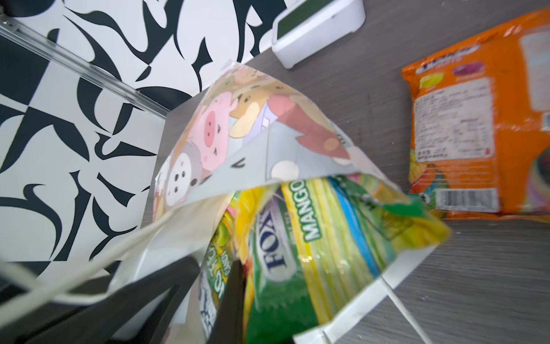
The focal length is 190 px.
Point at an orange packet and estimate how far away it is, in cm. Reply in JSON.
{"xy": [480, 170], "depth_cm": 15.0}
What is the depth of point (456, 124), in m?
0.16
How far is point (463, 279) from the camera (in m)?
0.15
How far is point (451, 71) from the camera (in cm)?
16.8
